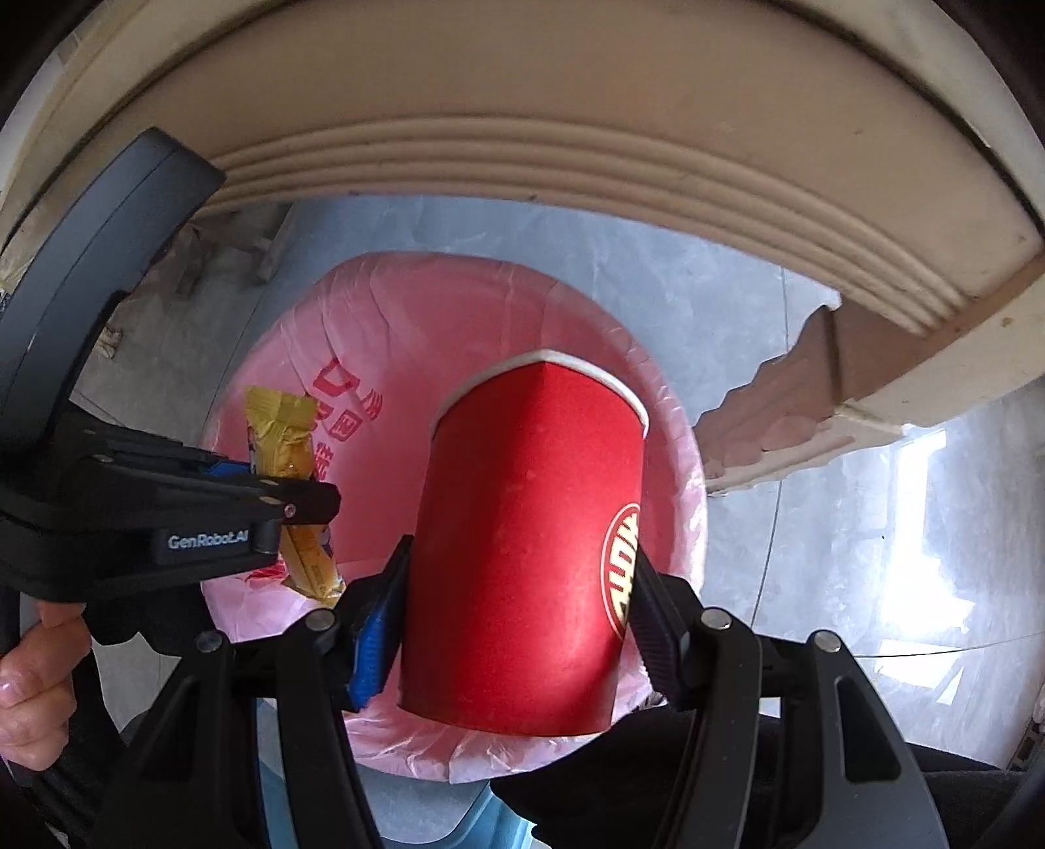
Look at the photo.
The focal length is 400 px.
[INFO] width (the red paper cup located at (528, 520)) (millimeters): 53
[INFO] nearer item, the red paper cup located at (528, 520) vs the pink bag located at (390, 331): red paper cup
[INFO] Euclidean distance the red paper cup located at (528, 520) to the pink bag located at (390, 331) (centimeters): 17.9
